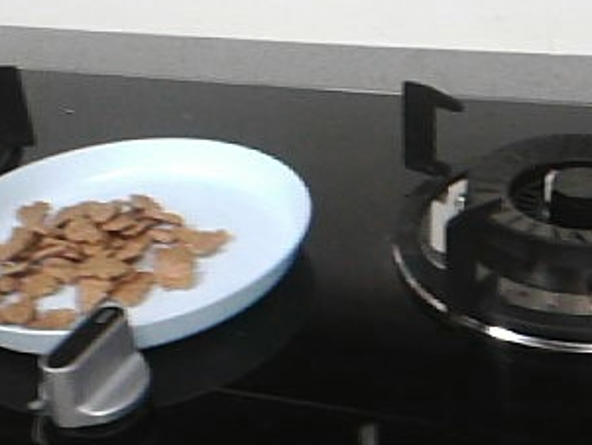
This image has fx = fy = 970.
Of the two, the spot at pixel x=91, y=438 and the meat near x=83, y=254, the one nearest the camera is the spot at pixel x=91, y=438.
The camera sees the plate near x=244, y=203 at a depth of 510 mm.
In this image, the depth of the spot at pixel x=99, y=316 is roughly 374 mm.
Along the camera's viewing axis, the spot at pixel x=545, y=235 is 413 mm out.
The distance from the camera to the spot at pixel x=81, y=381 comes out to 354 mm.
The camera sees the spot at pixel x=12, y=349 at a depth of 403 mm.
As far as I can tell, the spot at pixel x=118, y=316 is 374 mm from the camera.
